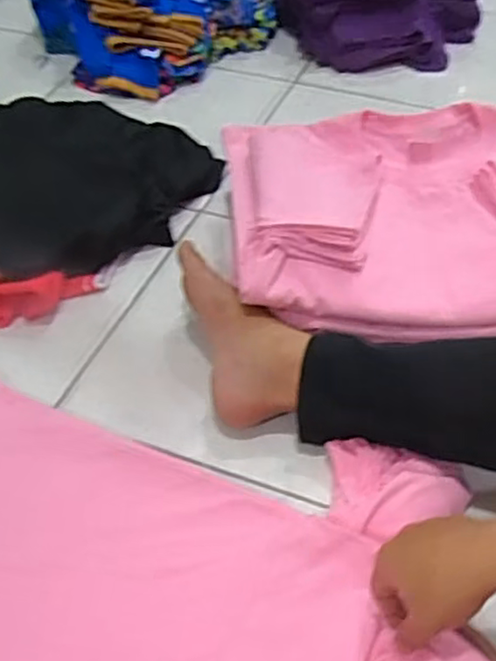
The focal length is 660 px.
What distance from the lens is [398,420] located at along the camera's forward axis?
0.63 meters

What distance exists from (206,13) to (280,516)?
41.11 inches

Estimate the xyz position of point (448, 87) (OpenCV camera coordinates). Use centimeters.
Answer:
(37.6, -44.8, 127.7)

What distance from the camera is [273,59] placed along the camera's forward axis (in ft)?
4.46

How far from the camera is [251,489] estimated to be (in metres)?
0.68

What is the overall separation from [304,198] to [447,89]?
2.141ft

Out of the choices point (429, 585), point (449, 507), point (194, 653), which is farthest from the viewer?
point (449, 507)

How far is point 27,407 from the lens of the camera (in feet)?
2.50

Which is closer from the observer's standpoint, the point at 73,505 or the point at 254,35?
the point at 73,505

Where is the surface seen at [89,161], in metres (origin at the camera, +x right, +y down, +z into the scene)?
(-0.239, -0.252, 1.051)

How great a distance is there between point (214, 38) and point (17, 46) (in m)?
0.42

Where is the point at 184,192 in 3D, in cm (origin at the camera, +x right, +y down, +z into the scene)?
(-9.6, -20.6, 104.2)

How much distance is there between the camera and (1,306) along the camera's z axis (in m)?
0.88

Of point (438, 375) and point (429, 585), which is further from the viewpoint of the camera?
point (438, 375)

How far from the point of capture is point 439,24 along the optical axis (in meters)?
1.31

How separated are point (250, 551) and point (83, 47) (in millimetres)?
1048

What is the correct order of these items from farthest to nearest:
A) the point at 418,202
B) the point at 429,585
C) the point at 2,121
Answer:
the point at 2,121
the point at 418,202
the point at 429,585

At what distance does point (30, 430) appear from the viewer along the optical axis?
0.73 meters

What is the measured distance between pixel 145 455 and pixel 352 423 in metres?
0.23

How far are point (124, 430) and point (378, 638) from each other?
37.0cm

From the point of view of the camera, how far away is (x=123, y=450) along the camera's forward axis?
0.71 m

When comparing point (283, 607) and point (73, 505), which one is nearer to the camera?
point (283, 607)

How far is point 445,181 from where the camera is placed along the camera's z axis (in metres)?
0.87
